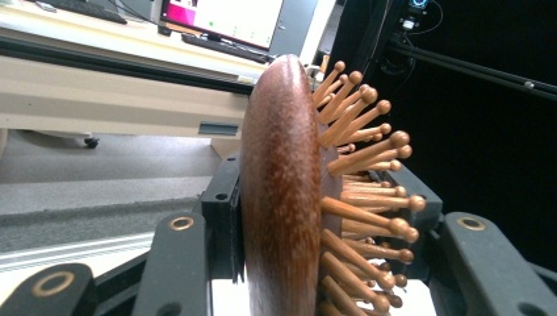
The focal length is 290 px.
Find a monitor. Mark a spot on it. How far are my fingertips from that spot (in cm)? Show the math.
Where the fingertips would meet: at (303, 176), depth ~ 11.4 cm
Monitor: at (241, 21), depth ~ 155.7 cm
Ahead = object depth - fingertip depth = 155.7 - 11.4 = 144.3 cm
Right of the fingertips ~ -21.8 cm
Down from the fingertips ~ -75.3 cm
Distance = sqrt(ahead**2 + right**2 + down**2) = sqrt(144.3**2 + (-21.8)**2 + (-75.3)**2) = 164.2 cm
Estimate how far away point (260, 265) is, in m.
0.07
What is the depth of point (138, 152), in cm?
172.7
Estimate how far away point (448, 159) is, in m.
1.16
